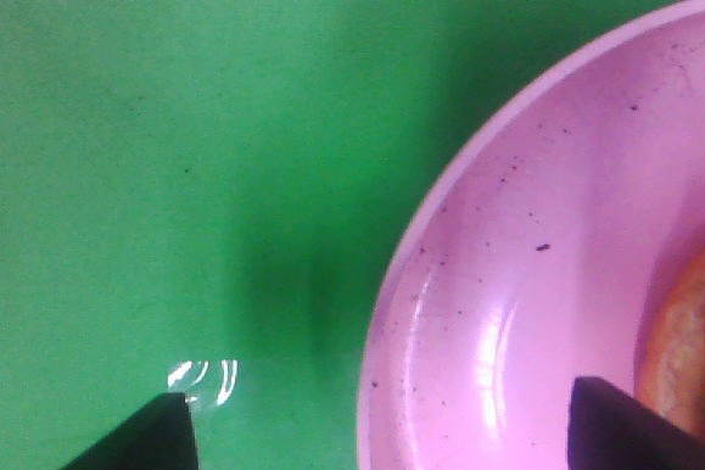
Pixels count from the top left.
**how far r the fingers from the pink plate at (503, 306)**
6.4 centimetres.

